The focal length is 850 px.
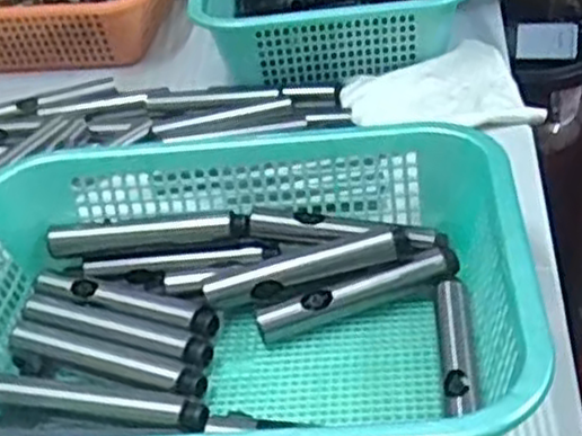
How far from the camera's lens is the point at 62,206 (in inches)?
26.37

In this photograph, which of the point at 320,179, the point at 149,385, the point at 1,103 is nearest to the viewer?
the point at 149,385

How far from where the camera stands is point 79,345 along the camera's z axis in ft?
1.97

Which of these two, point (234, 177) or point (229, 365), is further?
point (234, 177)

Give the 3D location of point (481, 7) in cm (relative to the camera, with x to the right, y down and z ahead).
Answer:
(23.6, -26.2, 104.3)

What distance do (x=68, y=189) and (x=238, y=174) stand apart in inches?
5.12

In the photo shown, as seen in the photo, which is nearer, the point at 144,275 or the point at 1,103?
the point at 144,275

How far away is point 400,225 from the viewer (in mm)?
647

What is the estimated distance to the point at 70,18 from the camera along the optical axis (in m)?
0.99

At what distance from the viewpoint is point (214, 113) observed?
84.9 centimetres

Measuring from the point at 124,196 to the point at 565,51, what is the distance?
64.7 cm

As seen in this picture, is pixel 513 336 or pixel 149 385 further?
pixel 149 385

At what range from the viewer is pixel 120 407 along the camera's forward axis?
1.799 feet

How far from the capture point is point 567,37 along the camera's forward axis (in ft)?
3.43

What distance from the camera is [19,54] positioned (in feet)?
3.42

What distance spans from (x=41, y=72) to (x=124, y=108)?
0.19 meters

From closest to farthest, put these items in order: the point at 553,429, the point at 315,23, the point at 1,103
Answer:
the point at 553,429
the point at 315,23
the point at 1,103

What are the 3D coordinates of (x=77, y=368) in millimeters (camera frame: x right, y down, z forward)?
(-143, 102, 586)

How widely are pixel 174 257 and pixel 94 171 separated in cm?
8.9

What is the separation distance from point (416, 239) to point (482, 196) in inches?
2.94

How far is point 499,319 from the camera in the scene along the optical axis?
49.9cm

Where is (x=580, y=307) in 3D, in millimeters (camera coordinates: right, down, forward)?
(512, 158, 1462)

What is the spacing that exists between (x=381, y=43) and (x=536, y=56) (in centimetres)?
28.4
